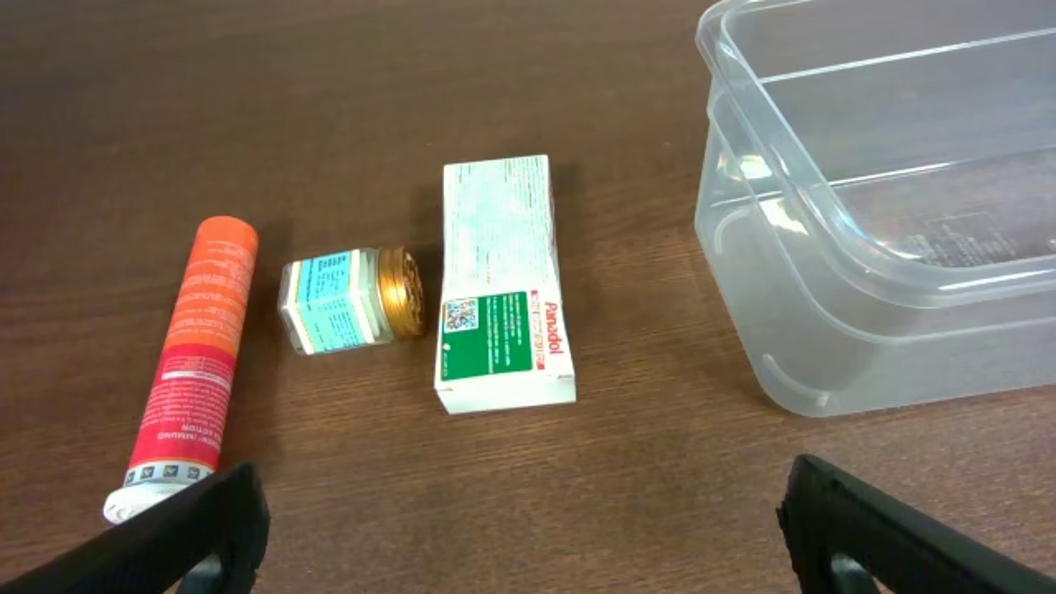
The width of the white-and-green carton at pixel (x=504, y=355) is 4.8 cm.
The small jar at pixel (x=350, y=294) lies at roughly 21.2 cm from the camera.
